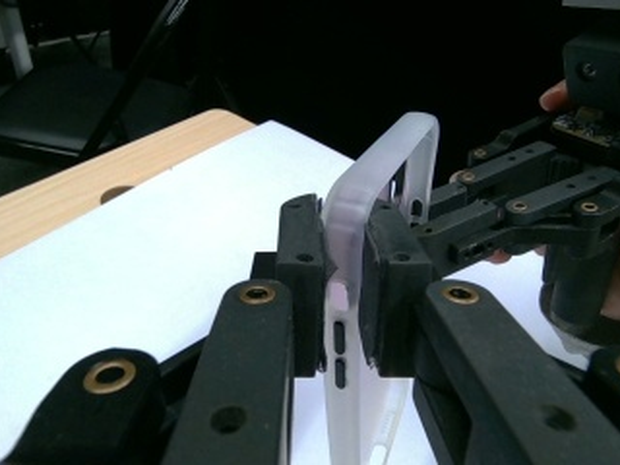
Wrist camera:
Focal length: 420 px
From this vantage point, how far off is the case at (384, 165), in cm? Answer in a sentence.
Looking through the camera, the case at (384, 165) is about 10.3 centimeters away.

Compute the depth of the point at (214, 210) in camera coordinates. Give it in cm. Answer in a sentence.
The camera is separated from the point at (214, 210) by 44.6 centimeters.

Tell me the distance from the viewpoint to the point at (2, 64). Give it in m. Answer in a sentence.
Looking through the camera, the point at (2, 64) is about 1.839 meters away.

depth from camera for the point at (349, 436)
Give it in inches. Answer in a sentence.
The point at (349, 436) lies at roughly 4.7 inches from the camera.

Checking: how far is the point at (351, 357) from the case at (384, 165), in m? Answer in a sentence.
Measured in 3D, the distance from the point at (351, 357) to the case at (384, 165) is 0.048 meters.

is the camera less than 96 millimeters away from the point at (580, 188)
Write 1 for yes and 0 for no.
0

